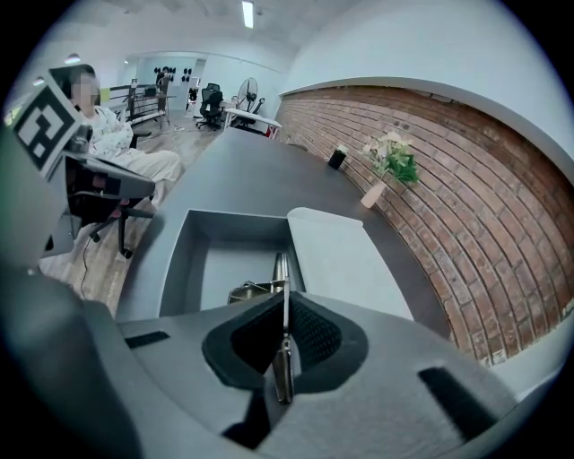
(1) Give a pixel on an open grey container, and its distance along the optical axis in cm.
Solution: (178, 261), 11 cm
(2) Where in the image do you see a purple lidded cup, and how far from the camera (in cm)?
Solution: I don't see any purple lidded cup in this image.
(3) For this image, determine the depth of pixel (326, 125). (in cm) Round it. Tell me briefly.
Solution: The camera sees pixel (326, 125) at a depth of 114 cm.
(4) Which is farther from the spot the photo was taken from, pixel (310, 191) or pixel (397, 296)? Tell me briefly.
Solution: For pixel (310, 191) versus pixel (397, 296), the deeper object is pixel (310, 191).
